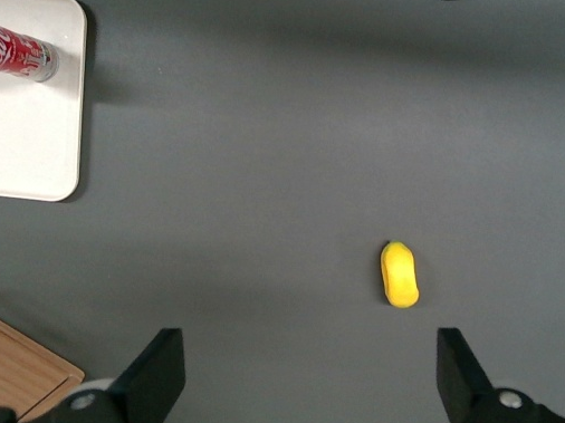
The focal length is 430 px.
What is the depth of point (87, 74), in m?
0.558
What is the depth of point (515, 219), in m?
0.587
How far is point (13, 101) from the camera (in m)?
0.558
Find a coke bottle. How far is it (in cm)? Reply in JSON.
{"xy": [9, 47], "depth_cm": 47.5}
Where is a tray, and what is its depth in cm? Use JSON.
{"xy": [26, 144], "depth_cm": 56.3}
